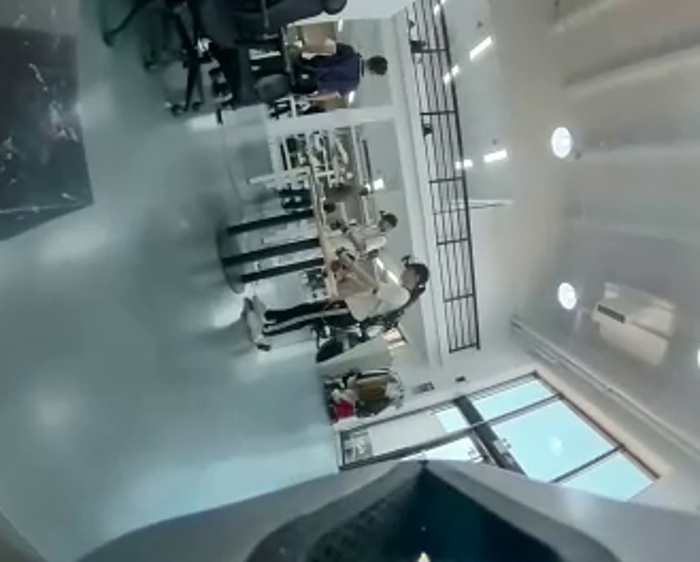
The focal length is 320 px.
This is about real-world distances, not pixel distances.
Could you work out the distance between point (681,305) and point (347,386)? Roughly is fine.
6.1 m
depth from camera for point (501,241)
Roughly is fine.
6.5 m
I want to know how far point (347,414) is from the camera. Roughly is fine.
5.7 m
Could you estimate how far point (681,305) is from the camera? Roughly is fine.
3.5 m
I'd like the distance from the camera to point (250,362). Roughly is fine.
2.6 m
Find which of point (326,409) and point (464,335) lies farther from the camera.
point (464,335)
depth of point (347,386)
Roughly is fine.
6.0 m
